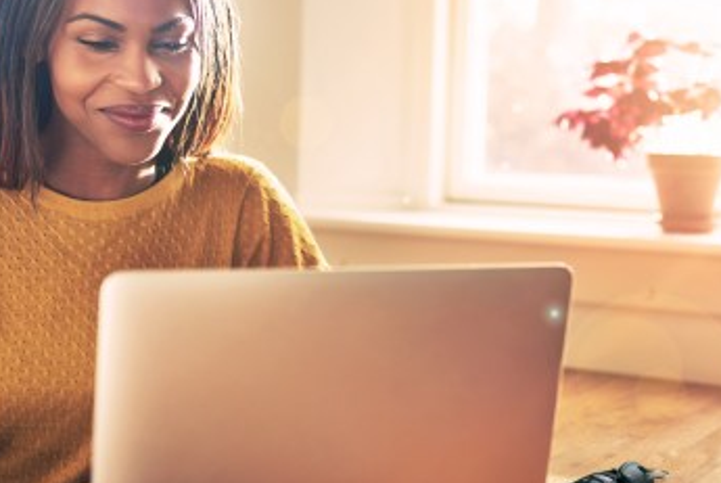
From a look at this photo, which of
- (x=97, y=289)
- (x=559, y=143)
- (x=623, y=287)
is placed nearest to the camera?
(x=97, y=289)

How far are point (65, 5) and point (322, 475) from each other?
0.71 meters

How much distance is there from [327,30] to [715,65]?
0.75 metres

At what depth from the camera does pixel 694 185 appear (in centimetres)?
185

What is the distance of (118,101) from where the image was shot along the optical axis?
1298mm

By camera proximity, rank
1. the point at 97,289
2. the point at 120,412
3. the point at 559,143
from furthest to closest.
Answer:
the point at 559,143 > the point at 97,289 > the point at 120,412

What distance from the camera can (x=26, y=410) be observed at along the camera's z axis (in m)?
1.32

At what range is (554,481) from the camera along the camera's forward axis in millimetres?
1142

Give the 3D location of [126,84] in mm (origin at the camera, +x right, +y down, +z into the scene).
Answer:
(-251, -169, 1289)

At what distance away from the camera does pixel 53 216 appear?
1353 mm

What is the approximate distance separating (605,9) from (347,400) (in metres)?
1.56

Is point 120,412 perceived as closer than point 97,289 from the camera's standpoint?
Yes

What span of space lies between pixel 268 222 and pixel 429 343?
0.77 m

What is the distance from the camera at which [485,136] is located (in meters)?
2.30

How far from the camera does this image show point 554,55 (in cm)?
221

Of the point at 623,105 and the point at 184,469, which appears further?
the point at 623,105

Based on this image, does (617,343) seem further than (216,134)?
Yes

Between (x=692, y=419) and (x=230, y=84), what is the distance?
0.71 metres

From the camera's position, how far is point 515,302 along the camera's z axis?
813 millimetres

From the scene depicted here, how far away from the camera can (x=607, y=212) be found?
2111 millimetres

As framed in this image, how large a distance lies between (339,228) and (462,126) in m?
0.36

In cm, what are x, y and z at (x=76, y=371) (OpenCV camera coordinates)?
(-31, 14, 133)

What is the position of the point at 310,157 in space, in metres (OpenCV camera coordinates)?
(-0.10, -0.17, 2.36)
